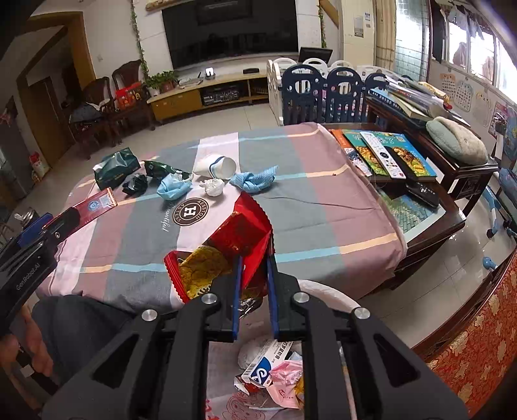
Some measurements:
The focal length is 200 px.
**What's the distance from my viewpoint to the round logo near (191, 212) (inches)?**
Estimated at 16.2 in.

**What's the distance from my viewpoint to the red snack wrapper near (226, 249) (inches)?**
Estimated at 4.6 in.

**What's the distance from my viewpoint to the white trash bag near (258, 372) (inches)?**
Estimated at 10.6 in.

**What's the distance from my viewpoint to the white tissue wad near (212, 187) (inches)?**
Estimated at 16.2 in.

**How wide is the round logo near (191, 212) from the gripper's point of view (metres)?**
Around 0.083 m across.

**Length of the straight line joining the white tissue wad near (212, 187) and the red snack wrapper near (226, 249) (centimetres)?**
Straight line: 31.2 cm.

